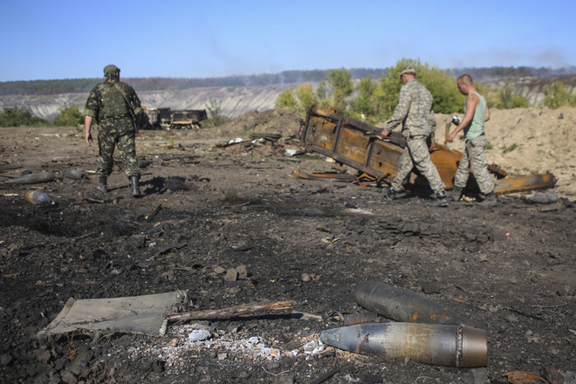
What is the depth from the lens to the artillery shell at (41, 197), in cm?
550.8
